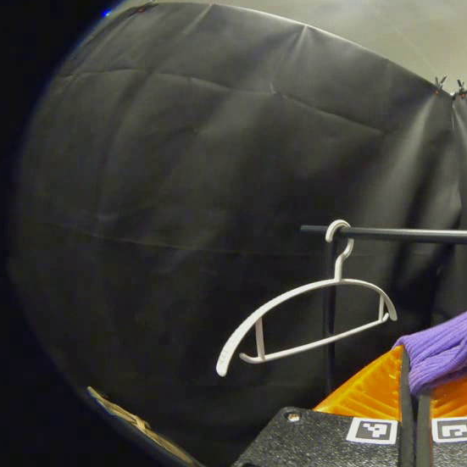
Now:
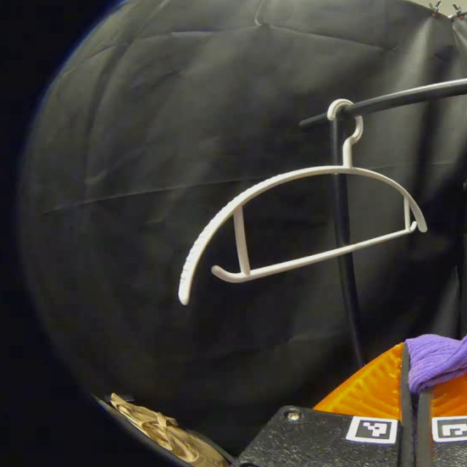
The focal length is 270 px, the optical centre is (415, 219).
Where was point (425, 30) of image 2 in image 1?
[426, 111]
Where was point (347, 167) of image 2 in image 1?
[337, 280]
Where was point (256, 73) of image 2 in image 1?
[266, 150]
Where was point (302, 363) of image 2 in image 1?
[272, 408]
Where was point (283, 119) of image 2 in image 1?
[285, 202]
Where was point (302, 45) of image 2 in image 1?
[311, 124]
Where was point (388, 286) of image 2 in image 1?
[356, 355]
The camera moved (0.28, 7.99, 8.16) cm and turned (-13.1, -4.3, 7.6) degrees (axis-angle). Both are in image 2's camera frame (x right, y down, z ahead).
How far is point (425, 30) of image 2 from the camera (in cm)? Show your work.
Match in image 1: (426, 111)
Lens distortion: too large to triangulate
Estimated depth: about 69.8 cm
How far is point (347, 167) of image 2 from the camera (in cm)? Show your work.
Match in image 1: (337, 280)
Lens distortion: too large to triangulate
Estimated depth: about 25.5 cm
